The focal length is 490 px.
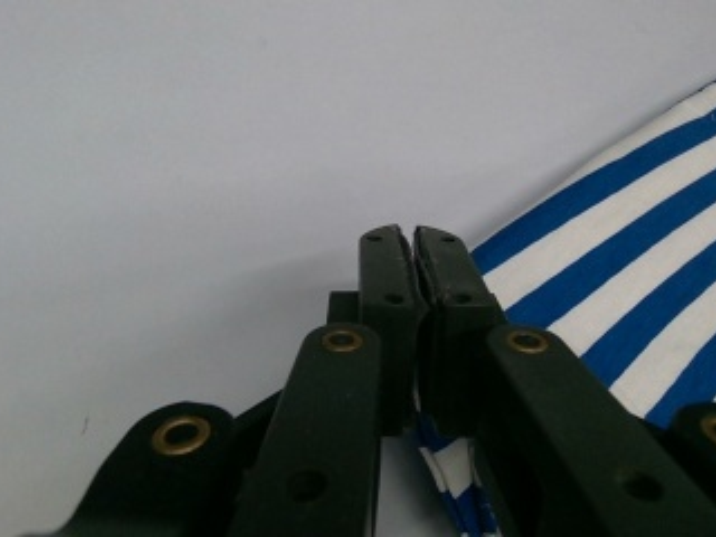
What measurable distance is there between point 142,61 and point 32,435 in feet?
0.362

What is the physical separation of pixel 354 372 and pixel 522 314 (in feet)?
0.220

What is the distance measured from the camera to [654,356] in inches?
4.93

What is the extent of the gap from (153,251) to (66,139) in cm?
4.2

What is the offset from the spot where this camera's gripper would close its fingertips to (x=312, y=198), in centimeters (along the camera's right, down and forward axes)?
(-2.7, -2.8, 2.8)

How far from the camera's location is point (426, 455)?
0.327ft

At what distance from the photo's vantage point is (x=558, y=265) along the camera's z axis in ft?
0.443

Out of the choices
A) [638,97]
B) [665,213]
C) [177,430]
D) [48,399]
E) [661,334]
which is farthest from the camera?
[638,97]

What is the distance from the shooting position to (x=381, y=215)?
143mm

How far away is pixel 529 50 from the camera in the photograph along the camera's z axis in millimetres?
193

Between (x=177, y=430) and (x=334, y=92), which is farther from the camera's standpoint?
(x=334, y=92)

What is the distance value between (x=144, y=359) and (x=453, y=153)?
0.110 meters

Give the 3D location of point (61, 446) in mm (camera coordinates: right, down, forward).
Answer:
(-60, 36, 101)

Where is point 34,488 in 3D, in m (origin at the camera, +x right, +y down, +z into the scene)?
(-0.063, 0.043, 0.097)

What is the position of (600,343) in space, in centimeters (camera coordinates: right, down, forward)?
(6.2, 1.9, 12.2)

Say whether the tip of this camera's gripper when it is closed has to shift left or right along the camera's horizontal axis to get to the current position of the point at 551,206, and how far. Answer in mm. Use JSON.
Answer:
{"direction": "right", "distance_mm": 48}

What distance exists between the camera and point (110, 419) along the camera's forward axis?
0.343 ft

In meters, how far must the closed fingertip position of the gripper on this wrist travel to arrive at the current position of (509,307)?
0.025

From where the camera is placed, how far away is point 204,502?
0.175ft

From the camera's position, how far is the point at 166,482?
0.055 m

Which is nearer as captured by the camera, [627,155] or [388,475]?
[388,475]

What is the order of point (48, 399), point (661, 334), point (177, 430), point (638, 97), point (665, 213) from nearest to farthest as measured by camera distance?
point (177, 430) → point (48, 399) → point (661, 334) → point (665, 213) → point (638, 97)

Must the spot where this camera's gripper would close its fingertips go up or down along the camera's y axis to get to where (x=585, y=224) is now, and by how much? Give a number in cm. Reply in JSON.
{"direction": "up", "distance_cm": 2.1}

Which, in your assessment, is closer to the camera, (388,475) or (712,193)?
(388,475)

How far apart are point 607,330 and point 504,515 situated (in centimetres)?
7.3

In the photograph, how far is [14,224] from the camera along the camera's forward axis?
12.0 centimetres
